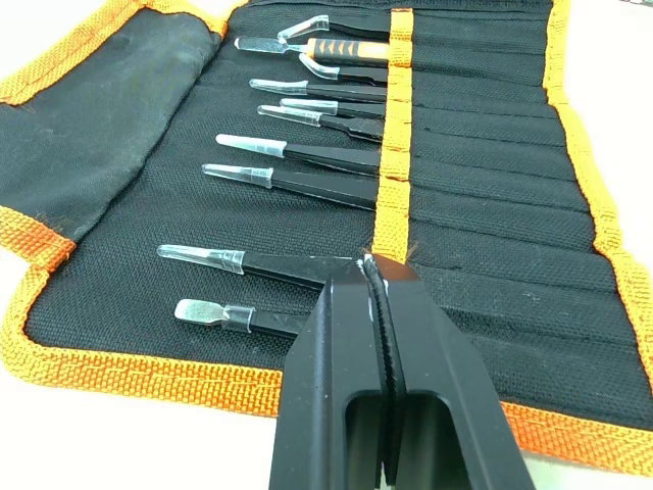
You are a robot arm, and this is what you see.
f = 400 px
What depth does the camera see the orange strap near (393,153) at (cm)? About 15.1 centimetres.
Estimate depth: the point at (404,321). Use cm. 6.9 centimetres.
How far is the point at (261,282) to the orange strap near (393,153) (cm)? About 7.1 centimetres, straight-line.
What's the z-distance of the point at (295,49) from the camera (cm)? Maybe 19.5 centimetres.
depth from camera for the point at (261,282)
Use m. 0.122 metres or so.
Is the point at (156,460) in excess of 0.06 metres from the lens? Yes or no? yes
